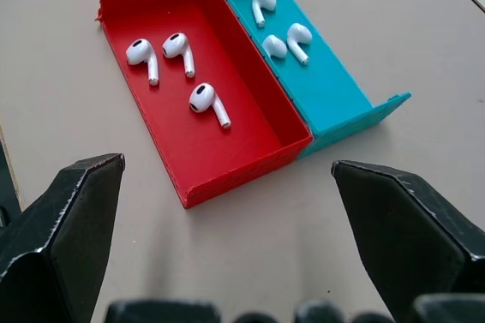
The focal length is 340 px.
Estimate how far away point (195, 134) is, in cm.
20.3
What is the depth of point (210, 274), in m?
0.170
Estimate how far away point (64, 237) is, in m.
0.060
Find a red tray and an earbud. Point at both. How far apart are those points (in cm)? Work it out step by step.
Red tray: pixel (152, 2), depth ≈ 23.6 cm
Earbud: pixel (204, 97), depth ≈ 20.2 cm
Offset across the image ≈ 8.0 cm
Depth offset = 23.6 − 20.2 = 3.4 cm
Straight-line distance = √(offset across the image² + depth offset²) = √(8.0² + 3.4²) = 8.7 cm
